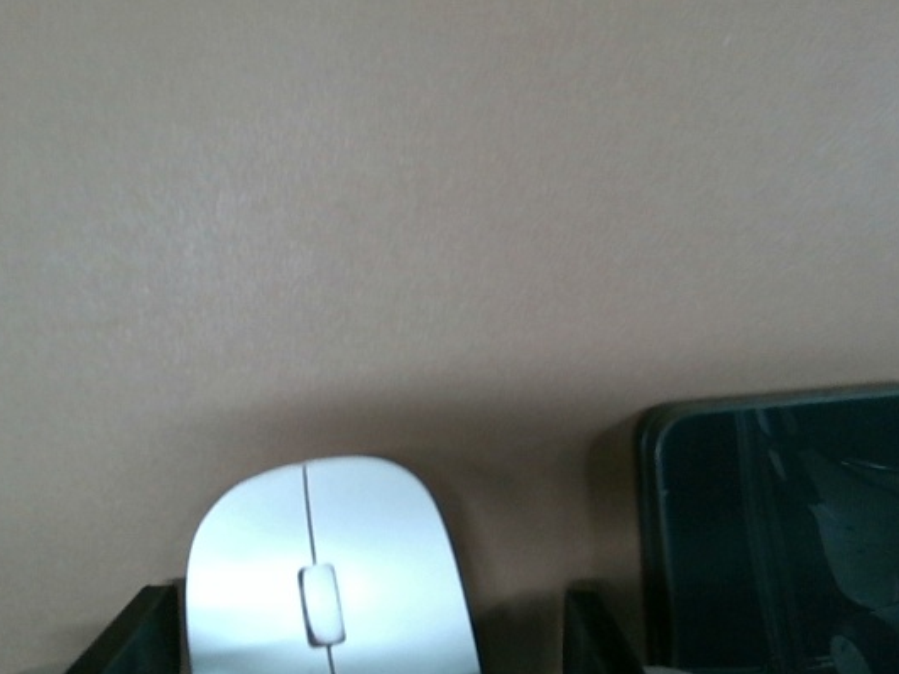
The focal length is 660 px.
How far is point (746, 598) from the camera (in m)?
0.14
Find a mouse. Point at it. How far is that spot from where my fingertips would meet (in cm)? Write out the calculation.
Where the fingertips would meet: pixel (373, 604), depth ≈ 16.4 cm
Mouse: pixel (332, 644), depth ≈ 12.8 cm
Forward = object depth − fingertip depth = 12.8 − 16.4 = -3.6 cm
Right of the fingertips ≈ -0.6 cm
Down from the fingertips ≈ -0.6 cm
Total distance = √(forward² + right² + down²) = √((-3.6)² + (-0.6)² + (-0.6)²) = 3.7 cm
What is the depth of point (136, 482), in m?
0.15
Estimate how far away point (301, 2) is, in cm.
14.9
